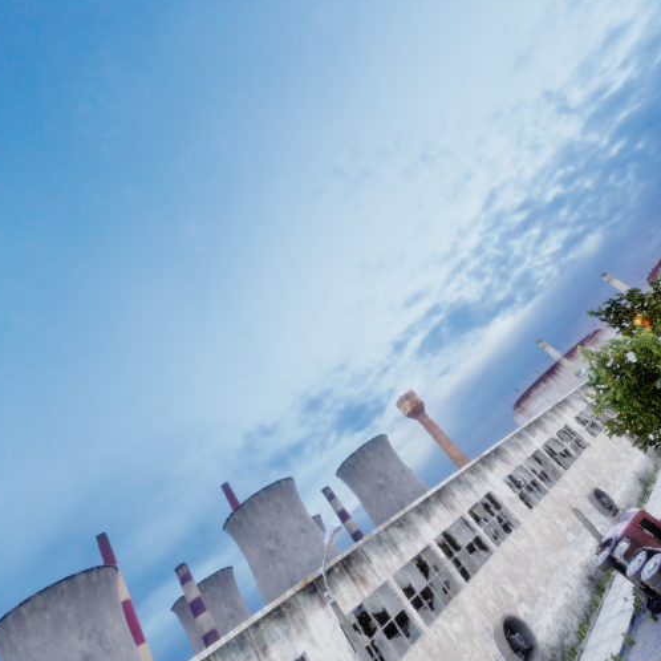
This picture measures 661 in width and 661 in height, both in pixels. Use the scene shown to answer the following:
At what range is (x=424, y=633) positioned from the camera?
68.7 ft

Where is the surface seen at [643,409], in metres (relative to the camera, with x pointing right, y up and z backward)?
(5.97, -1.50, -8.74)

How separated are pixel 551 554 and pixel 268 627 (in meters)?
20.1

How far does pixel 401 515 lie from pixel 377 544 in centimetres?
246

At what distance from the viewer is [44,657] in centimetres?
7667

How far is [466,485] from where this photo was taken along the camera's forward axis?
3020 centimetres

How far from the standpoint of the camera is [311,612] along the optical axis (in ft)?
62.5

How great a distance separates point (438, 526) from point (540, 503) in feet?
35.3

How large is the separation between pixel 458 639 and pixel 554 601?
813 cm

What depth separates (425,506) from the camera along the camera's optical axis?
26931mm

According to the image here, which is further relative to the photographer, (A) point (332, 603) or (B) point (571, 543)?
(B) point (571, 543)

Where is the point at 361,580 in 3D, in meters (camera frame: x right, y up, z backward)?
(1.39, -12.07, -21.31)

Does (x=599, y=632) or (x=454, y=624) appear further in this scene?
(x=599, y=632)

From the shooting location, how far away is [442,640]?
69.1 ft

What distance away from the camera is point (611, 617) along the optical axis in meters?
24.5

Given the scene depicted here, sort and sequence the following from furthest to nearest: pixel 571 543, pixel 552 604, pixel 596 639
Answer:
pixel 571 543, pixel 552 604, pixel 596 639

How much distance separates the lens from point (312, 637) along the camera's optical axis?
18337mm

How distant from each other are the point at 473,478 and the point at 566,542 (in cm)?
707

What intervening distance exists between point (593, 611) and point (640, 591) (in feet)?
12.9

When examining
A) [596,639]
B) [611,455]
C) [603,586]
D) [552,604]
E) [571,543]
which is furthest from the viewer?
[611,455]

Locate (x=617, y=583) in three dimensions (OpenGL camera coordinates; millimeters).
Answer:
(17301, -15320, -27963)

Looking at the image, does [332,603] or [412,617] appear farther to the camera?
[412,617]

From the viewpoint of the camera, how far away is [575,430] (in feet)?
144
